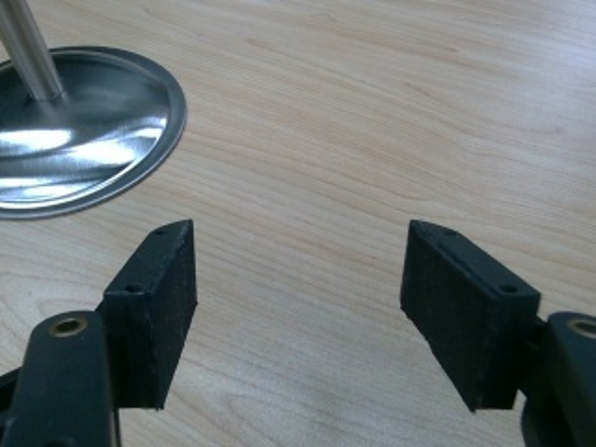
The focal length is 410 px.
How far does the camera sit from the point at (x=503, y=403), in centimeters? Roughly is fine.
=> Depth: 8 cm.
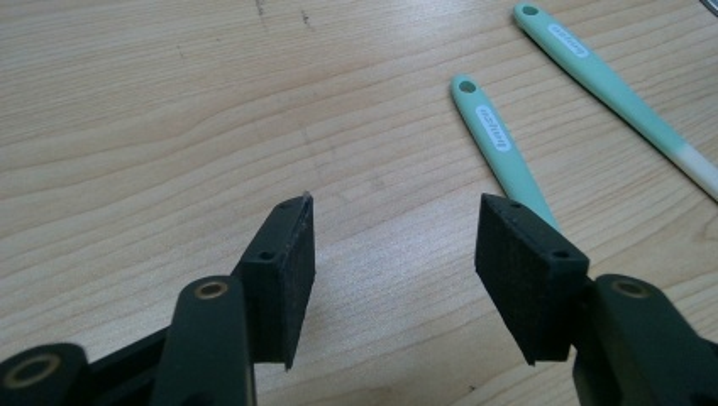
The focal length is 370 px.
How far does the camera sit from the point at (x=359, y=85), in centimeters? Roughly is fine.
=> Depth: 17 cm.
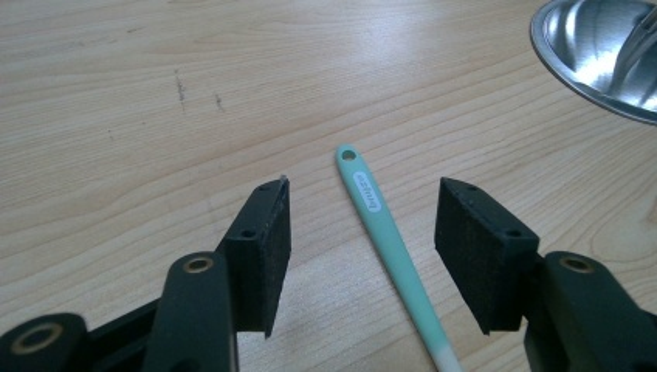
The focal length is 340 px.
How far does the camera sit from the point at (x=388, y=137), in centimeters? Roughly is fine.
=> Depth: 20 cm.
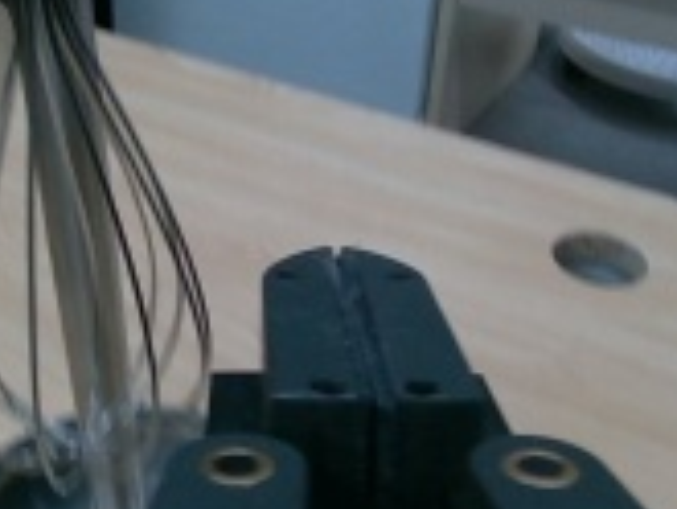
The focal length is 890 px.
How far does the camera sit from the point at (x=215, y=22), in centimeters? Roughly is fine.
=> Depth: 176 cm.
